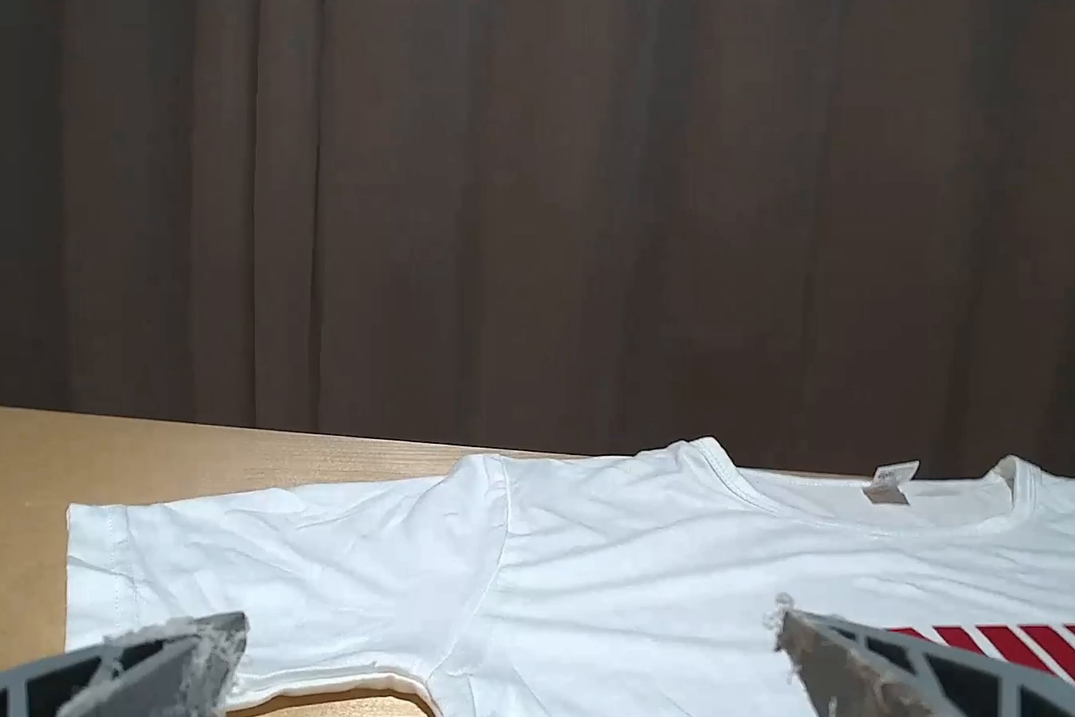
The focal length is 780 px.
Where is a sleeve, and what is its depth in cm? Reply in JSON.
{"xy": [355, 582], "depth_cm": 30.8}
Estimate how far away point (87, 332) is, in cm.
103.3
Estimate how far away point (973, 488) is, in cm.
48.1
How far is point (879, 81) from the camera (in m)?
0.961
